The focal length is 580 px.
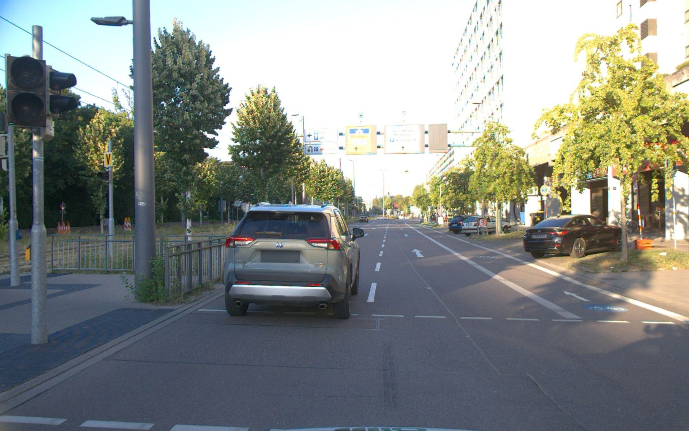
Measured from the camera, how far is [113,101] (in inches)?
3074

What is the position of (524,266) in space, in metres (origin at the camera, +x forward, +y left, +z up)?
(19.12, -5.75, -1.70)

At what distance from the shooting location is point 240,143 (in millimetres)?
27564

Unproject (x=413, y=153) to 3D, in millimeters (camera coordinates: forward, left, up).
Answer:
(39994, -4378, 3858)

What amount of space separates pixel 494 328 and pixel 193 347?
4272 millimetres

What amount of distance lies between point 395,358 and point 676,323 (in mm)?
5180

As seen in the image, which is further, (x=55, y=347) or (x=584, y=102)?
(x=584, y=102)

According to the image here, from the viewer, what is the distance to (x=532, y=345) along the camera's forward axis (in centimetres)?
738

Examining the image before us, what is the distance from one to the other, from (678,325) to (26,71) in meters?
9.48

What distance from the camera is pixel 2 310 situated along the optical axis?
9.48 m

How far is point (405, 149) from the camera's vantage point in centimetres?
4003

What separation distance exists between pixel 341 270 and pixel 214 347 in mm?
1840

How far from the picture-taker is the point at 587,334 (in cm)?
813

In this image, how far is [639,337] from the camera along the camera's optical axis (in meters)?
7.98

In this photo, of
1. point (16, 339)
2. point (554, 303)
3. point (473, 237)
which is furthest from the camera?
point (473, 237)

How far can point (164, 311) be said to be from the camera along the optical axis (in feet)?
31.3

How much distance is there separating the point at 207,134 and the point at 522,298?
999 cm

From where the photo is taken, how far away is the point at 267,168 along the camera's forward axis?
2782cm

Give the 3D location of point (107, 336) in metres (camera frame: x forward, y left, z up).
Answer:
(7.46, 3.13, -1.53)

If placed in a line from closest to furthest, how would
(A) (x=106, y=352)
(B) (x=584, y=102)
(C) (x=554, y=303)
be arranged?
(A) (x=106, y=352) < (C) (x=554, y=303) < (B) (x=584, y=102)

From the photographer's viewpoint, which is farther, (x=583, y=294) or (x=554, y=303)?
(x=583, y=294)

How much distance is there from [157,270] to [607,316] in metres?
7.61

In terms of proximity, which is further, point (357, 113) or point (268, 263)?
point (357, 113)
